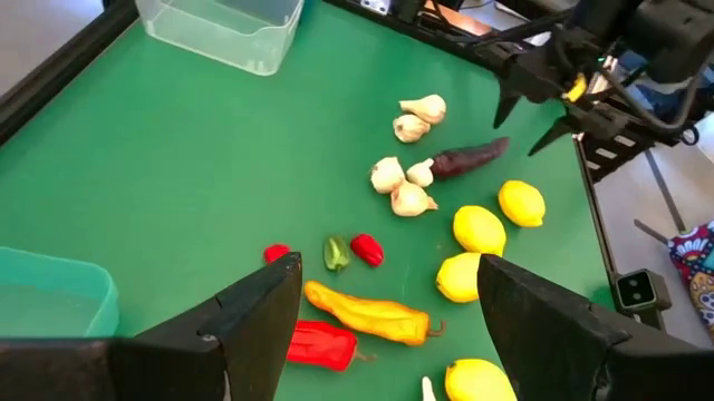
**Question:** Quick check: fingertips to the white garlic bulb at (409, 126), along the approach axis, how far?
[1] 0.82 m
[2] 0.41 m
**Answer:** 2

**Question:** Please say distance from gripper finger tip until the red pepper at (365, 246).
[1] 0.28 m
[2] 0.45 m
[3] 0.74 m
**Answer:** 1

**Question:** The teal bin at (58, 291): still ahead of the fingertips after they advance 0.3 m in the direction they face?
[1] Yes
[2] No
**Answer:** 2

**Question:** To get the tool pointing straight at the teal bin, which way do I go and by how much?
[1] 0.25 m to the right, 0.11 m down
[2] 0.25 m to the right, 0.11 m up
[3] 0.25 m to the left, 0.11 m down
[4] 0.25 m to the left, 0.11 m up
**Answer:** 3

**Question:** so is the white garlic bulb at (409, 126) left of the tool tip or what
[1] No
[2] Yes
**Answer:** 1

